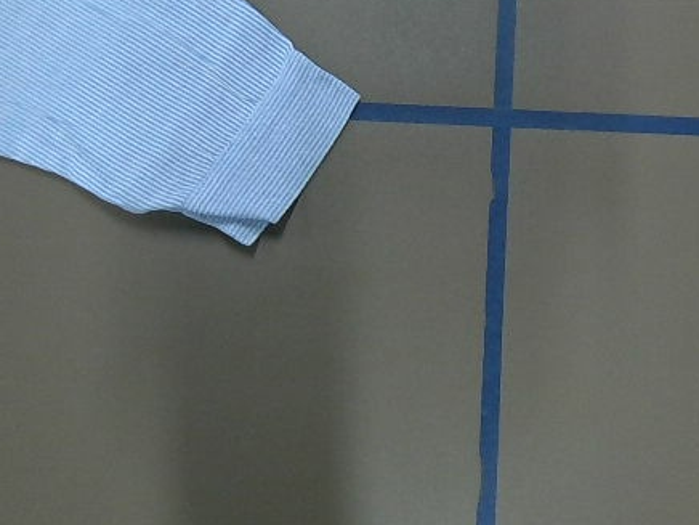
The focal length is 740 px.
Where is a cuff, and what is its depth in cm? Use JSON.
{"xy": [255, 179], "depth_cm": 39.1}
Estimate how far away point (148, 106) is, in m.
0.399
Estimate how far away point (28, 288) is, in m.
0.393
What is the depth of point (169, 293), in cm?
39.4
